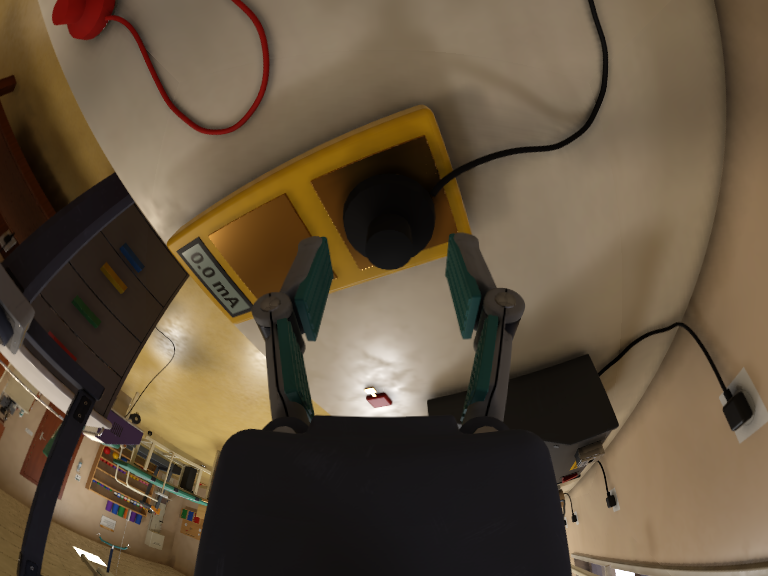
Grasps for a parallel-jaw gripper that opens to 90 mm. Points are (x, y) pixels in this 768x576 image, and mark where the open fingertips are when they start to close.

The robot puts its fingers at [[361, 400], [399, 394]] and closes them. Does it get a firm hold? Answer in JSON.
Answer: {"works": true}

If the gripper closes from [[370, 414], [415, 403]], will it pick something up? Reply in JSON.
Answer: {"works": false, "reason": "misses"}

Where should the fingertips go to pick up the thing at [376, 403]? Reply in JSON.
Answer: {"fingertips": [[361, 400], [396, 392]]}

